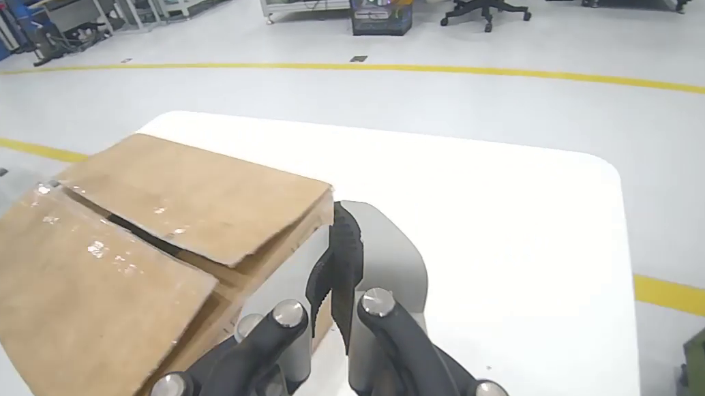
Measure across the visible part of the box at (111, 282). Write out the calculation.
Physical size ≈ 23.7 cm
Opposite edges: (30, 388), (213, 153)
Size in pixels = sqrt((213 - 30)^2 + (388 - 153)^2) = 298 px
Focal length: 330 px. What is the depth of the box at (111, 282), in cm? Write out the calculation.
Distance from the camera = focal length * physical size / size in pixels = 330 * 23.7 / 298 = 26.2 cm
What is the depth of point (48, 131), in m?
2.493
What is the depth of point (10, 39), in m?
4.448
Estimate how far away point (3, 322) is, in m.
0.233
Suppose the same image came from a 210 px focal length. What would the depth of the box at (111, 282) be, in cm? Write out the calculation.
Distance from the camera = focal length * physical size / size in pixels = 210 * 23.7 / 298 = 16.7 cm
